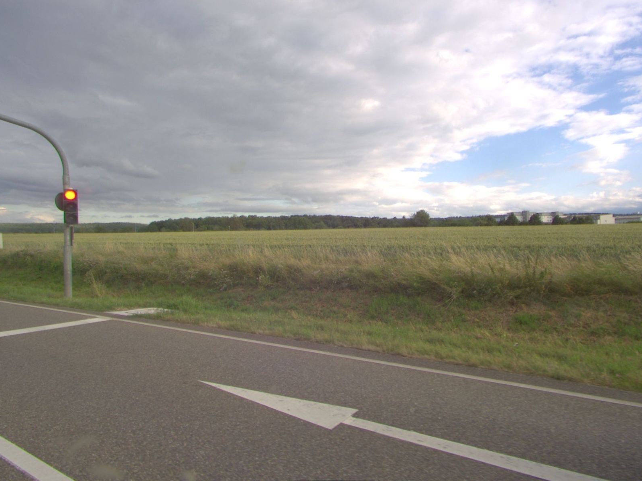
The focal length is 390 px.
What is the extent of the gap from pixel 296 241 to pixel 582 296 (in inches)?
691

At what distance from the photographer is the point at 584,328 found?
7.41 m

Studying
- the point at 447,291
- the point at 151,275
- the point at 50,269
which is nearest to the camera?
the point at 447,291

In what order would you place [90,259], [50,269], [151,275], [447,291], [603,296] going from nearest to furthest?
[603,296]
[447,291]
[151,275]
[90,259]
[50,269]

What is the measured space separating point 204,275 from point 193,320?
626cm

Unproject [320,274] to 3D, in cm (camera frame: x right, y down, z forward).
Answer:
(-1, 100, 1189)

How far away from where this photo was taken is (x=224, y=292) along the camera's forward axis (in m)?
13.0

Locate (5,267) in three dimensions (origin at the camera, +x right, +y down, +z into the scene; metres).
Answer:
(-18.58, 1.57, 23.72)

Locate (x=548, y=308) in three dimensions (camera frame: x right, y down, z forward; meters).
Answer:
(4.83, 1.39, 8.22)

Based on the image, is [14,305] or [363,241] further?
[363,241]

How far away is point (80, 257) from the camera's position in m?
19.5

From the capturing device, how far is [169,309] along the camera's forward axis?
422 inches

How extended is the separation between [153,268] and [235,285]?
15.2 feet

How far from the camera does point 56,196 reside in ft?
42.6

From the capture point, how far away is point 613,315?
7.55 m

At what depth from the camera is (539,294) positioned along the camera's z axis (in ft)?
28.0

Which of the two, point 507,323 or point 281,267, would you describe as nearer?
point 507,323

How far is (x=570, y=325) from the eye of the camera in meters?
7.55

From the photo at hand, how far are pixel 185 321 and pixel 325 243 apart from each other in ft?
44.5

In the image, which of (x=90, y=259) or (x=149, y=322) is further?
(x=90, y=259)

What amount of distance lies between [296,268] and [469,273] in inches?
209

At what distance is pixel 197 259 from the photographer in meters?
15.3

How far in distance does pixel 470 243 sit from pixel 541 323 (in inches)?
379
